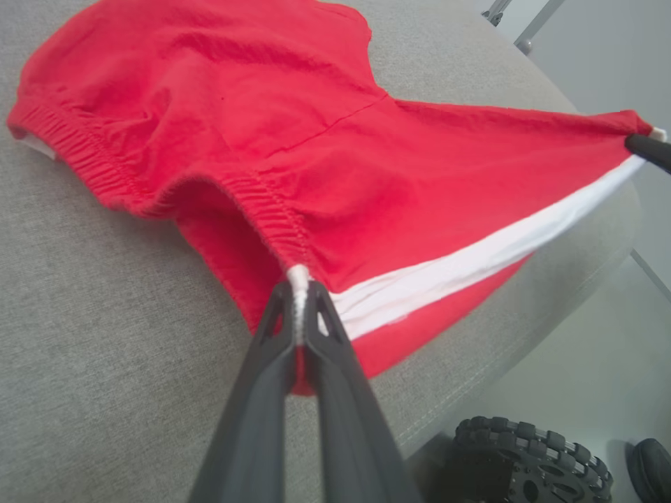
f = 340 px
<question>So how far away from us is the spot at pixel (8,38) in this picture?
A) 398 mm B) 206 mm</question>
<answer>B</answer>
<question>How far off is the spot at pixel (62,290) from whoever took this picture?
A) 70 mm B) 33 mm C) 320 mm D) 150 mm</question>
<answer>D</answer>
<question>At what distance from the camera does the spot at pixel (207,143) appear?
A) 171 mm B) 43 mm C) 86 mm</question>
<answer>A</answer>
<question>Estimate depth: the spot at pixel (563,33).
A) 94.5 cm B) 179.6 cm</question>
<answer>A</answer>
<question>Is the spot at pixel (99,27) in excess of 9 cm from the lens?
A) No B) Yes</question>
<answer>B</answer>
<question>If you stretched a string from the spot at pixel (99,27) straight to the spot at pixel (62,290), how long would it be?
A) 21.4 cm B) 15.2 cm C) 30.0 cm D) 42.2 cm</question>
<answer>B</answer>
